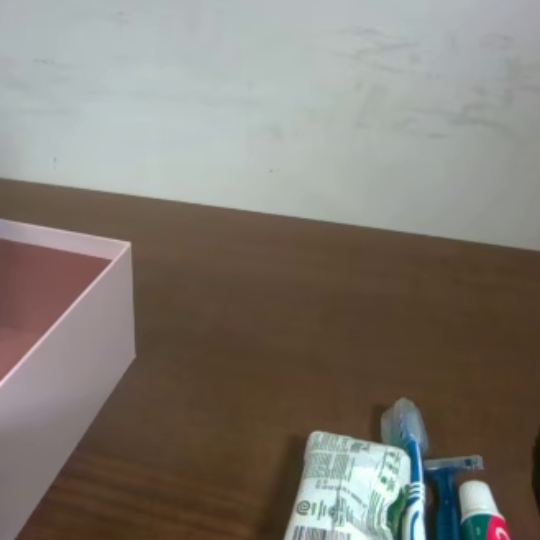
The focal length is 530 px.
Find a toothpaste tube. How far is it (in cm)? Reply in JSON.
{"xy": [483, 529], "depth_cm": 25.5}
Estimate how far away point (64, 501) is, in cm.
27.7
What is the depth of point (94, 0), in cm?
55.7
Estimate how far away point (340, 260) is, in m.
0.54
